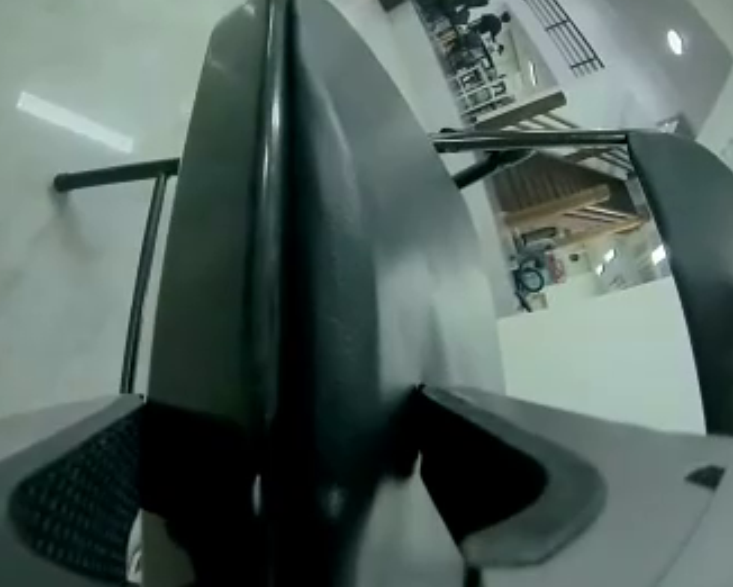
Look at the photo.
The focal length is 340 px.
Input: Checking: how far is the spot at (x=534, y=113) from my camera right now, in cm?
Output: 417.6
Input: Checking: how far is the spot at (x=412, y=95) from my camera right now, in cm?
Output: 263.8
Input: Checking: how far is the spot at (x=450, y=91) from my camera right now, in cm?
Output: 277.2
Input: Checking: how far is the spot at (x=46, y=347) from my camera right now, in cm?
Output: 29.7
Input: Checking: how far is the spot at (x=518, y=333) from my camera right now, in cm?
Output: 143.1
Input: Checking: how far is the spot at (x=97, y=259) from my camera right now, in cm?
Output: 36.9
